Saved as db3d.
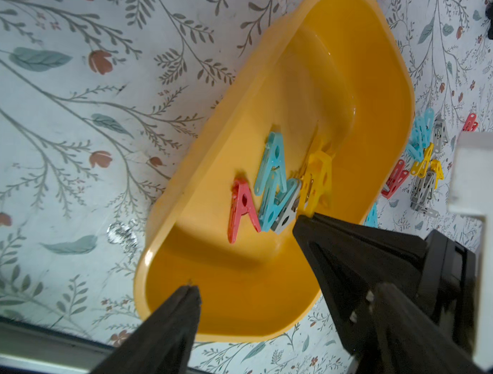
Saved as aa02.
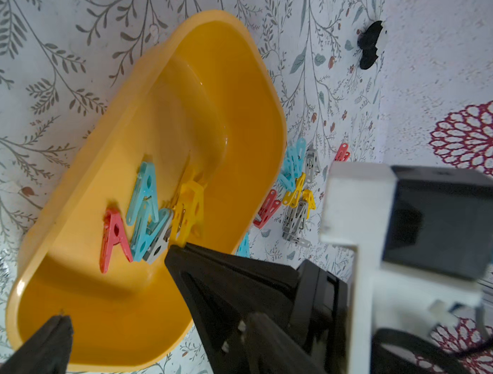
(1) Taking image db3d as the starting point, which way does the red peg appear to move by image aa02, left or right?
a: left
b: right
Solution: a
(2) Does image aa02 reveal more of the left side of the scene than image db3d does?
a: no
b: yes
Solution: a
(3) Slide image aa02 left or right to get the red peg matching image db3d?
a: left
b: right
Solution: b
